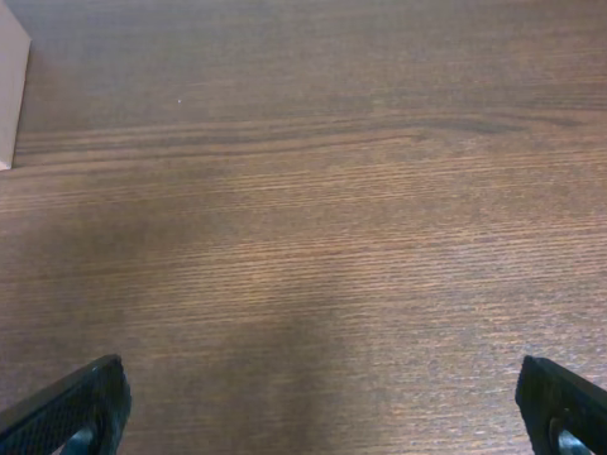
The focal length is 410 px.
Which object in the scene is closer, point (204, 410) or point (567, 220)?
point (204, 410)

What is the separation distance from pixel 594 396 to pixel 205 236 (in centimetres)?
19.0

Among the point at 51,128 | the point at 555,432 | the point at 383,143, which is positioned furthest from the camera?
the point at 51,128

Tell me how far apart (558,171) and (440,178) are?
6.9 cm

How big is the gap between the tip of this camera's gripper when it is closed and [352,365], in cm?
9.5

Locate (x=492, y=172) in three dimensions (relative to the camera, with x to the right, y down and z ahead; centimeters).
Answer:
(11.0, -3.2, 23.2)

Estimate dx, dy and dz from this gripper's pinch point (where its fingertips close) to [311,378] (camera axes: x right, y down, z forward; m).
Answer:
(-0.001, 0.033, 0.088)

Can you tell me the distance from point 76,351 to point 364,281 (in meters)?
0.141

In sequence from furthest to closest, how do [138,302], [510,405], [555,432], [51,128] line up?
1. [51,128]
2. [138,302]
3. [510,405]
4. [555,432]

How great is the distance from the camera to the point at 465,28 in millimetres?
302

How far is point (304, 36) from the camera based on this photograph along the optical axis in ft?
1.019

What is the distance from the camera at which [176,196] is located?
0.242 meters

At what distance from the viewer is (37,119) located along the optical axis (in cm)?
28.5

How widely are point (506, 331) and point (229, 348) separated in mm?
129

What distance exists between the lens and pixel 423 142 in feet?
0.813

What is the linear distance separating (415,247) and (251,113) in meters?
0.140

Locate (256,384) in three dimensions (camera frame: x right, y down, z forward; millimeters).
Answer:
(-21, 70, 184)

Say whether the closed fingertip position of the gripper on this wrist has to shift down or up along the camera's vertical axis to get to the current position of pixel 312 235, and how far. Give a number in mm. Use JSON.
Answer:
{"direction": "up", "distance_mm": 30}

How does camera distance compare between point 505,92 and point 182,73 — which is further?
point 182,73

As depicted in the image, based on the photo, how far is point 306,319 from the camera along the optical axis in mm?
197

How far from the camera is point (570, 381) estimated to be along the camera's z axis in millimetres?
75

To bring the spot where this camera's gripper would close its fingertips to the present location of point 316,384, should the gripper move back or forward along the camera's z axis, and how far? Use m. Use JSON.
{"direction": "forward", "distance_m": 0.087}

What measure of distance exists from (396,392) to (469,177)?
128 mm

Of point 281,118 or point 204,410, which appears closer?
point 204,410

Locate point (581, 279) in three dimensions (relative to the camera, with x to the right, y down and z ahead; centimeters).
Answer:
(13.8, 2.6, 19.4)

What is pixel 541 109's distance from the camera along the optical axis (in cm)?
25.4

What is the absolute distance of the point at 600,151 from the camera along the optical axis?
0.233 m
